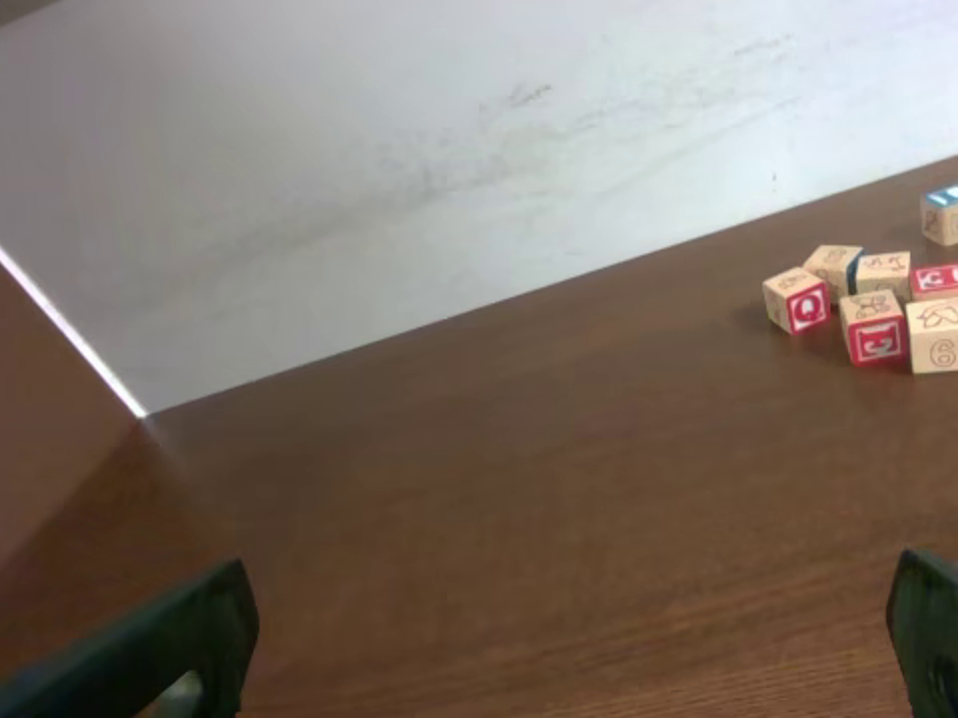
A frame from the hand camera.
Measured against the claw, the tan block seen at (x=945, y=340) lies right.
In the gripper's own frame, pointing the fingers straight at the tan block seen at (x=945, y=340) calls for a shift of 19.5 cm to the right and 6.8 cm down.
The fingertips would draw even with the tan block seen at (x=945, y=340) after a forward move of 24.1 cm.
